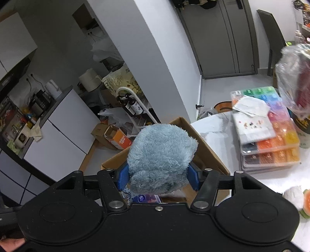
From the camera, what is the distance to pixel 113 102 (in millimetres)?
1645

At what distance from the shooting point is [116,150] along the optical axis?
1522mm

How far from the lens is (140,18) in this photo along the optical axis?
0.582m

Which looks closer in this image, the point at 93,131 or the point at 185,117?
the point at 185,117

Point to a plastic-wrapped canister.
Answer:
(298, 87)

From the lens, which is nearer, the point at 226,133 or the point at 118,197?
the point at 118,197

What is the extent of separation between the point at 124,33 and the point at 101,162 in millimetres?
1335

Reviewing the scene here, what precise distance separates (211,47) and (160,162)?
5.622ft

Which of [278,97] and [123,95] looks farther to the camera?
[123,95]

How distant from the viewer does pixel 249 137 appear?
0.737 feet

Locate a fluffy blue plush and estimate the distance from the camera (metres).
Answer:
(160, 159), 0.120 metres

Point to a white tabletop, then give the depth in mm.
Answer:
(213, 126), 365 mm

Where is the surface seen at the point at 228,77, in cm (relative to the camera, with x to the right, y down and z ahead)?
(87.9, -63.6, 158.8)

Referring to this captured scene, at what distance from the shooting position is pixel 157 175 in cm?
11.8

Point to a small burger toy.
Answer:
[306,201]

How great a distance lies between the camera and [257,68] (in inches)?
53.40

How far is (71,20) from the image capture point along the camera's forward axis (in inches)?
48.69

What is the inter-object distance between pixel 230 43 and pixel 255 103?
1475mm

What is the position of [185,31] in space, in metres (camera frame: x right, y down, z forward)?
(0.284, -1.055, 1.324)

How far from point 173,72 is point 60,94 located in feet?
4.654

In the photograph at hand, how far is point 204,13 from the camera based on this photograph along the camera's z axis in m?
1.100

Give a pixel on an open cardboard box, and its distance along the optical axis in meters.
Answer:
(209,153), 0.220 meters
